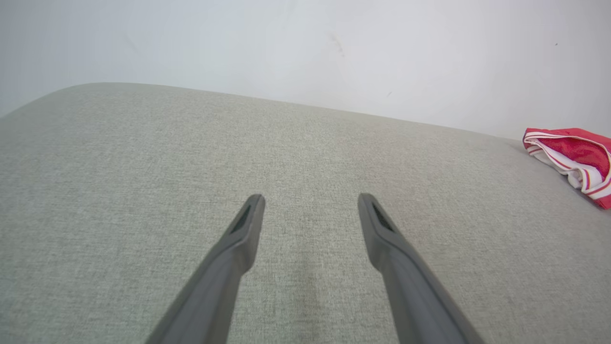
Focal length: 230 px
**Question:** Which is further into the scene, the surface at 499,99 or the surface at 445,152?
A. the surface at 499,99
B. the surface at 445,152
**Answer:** A. the surface at 499,99

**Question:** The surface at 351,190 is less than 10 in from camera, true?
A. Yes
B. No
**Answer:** A. Yes

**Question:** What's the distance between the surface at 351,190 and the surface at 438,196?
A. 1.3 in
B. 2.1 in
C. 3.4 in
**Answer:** C. 3.4 in

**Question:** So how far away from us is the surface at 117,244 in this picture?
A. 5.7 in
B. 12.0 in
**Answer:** A. 5.7 in

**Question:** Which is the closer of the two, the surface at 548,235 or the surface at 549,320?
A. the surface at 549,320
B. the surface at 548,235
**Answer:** A. the surface at 549,320

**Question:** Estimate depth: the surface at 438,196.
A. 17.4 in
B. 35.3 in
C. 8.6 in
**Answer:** C. 8.6 in

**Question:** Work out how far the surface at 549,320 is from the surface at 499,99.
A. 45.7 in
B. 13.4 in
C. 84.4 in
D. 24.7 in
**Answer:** D. 24.7 in

